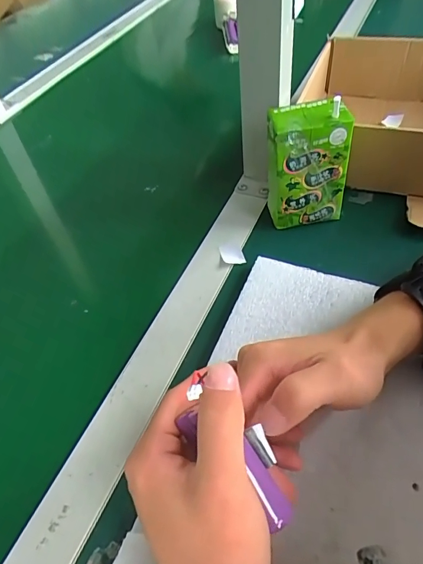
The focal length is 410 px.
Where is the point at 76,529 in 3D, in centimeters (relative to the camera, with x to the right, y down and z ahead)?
(-8.5, 15.6, 25.8)

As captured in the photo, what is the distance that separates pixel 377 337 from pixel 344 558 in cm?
12.6

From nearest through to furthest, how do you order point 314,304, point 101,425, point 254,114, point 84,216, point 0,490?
point 101,425, point 314,304, point 254,114, point 0,490, point 84,216

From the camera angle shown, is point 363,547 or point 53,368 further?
point 53,368

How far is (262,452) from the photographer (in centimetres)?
20.4

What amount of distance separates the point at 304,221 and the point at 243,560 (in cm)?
30.0

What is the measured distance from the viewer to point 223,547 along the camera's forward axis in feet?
0.562

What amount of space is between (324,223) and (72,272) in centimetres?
54.2

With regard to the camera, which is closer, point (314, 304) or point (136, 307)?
point (314, 304)

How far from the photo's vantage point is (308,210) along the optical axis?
39.1cm

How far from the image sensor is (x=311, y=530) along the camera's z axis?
0.236m

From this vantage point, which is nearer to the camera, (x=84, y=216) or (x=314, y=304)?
(x=314, y=304)

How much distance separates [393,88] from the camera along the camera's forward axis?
1.976ft

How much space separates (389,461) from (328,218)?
227 mm

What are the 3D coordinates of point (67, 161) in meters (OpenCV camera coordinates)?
(-0.303, -0.254, 0.857)

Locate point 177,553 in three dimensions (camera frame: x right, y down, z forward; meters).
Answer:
(-0.015, 0.119, 0.179)

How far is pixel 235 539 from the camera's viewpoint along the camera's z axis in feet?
0.561

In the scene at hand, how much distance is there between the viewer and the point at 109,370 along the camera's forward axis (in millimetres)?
702

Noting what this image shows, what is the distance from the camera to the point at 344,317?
1.063 feet

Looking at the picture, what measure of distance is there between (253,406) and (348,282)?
15.9 centimetres

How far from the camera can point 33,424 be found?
24.36 inches

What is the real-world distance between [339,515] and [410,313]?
130 millimetres

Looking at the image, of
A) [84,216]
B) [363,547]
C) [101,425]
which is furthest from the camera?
[84,216]
